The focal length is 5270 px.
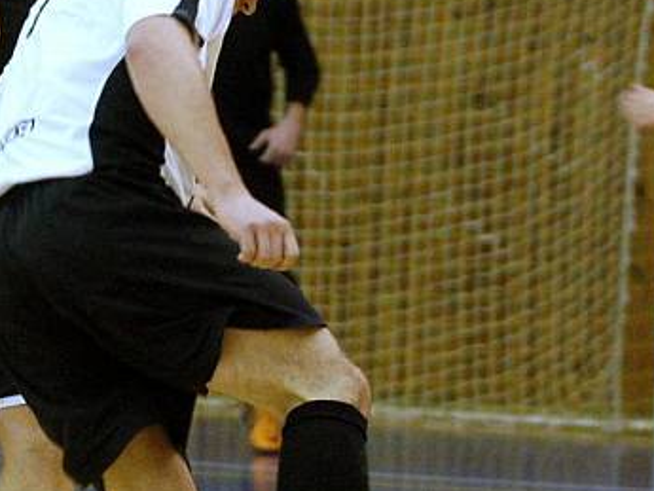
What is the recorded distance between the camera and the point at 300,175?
25414mm

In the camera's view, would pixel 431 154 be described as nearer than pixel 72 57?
No

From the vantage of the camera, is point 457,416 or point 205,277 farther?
point 457,416

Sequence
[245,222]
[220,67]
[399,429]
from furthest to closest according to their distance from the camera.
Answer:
1. [399,429]
2. [220,67]
3. [245,222]

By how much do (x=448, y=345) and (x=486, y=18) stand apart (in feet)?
5.06

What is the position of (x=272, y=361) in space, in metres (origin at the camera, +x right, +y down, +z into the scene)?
(-0.07, 0.15, 6.93)

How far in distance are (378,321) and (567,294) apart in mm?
1025

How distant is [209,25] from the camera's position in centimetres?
690

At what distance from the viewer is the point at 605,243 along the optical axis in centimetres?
2438

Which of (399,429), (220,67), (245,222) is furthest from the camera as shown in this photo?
(399,429)

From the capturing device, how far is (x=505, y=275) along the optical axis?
80.7 feet

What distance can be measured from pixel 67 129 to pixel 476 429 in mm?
16578

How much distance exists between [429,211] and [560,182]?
0.74 meters

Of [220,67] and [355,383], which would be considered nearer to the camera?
[355,383]

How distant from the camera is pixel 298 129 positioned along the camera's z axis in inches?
727

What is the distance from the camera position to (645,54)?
24.1 meters

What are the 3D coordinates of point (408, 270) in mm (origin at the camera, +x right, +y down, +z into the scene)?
(385, 116, 24937)

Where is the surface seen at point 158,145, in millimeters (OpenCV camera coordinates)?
(-224, -133, 7006)

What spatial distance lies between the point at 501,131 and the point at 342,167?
92cm

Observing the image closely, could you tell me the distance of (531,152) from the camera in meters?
24.5

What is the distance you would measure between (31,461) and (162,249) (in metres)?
2.09

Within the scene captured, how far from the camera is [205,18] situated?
22.6 ft

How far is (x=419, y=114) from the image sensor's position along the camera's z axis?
81.8 ft
